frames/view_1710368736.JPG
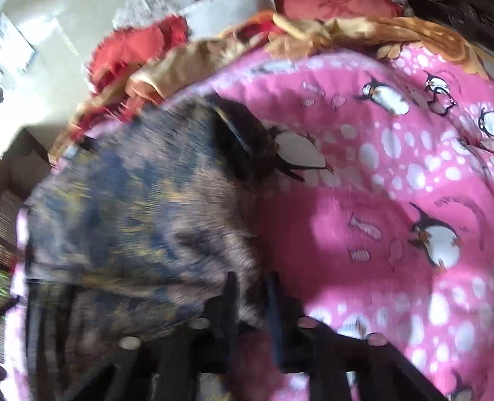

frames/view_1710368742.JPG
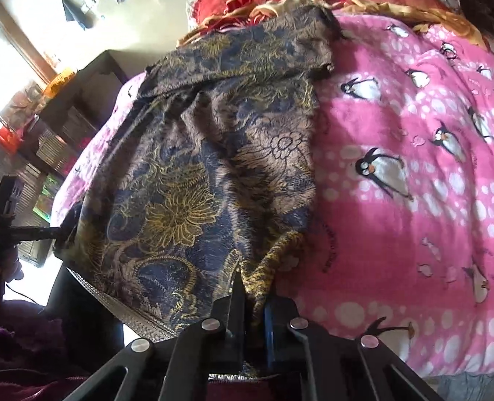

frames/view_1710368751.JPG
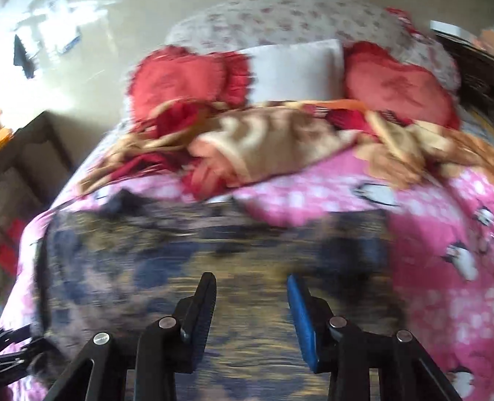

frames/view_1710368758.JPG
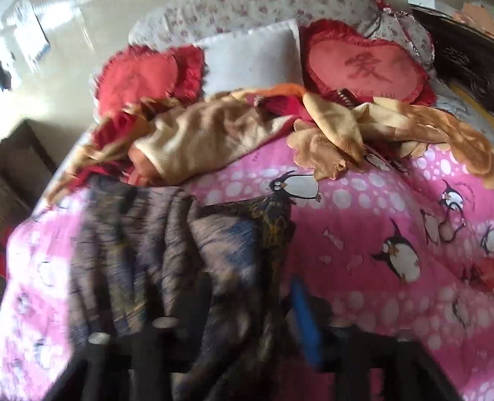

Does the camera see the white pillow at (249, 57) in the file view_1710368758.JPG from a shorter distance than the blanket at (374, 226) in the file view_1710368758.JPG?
no
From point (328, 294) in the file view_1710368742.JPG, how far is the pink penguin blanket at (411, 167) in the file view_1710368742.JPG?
About 0.138 m, straight-line.
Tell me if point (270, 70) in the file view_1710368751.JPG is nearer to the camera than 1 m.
yes
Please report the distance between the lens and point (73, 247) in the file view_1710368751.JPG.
Point (73, 247) in the file view_1710368751.JPG sits about 0.224 m away.
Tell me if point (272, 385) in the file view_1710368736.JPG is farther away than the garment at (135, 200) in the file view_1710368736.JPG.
no
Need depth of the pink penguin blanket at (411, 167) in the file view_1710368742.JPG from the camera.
Its depth is about 0.165 m.
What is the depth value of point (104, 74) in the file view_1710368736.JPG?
Somewhere near 0.288 m.
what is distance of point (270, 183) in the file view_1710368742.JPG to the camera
It's about 0.192 m away.
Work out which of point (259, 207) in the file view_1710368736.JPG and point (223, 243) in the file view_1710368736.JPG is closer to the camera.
I'd say point (223, 243) in the file view_1710368736.JPG.
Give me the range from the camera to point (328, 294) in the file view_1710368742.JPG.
The depth is 0.133 m.
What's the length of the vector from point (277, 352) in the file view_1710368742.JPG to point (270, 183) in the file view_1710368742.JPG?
Approximately 0.144 m.
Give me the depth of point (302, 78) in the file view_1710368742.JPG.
Depth: 0.254 m.
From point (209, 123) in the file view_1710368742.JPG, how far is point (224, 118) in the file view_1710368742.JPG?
approx 0.025 m
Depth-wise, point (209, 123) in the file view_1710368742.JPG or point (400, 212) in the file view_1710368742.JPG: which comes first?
Looks like point (400, 212) in the file view_1710368742.JPG.
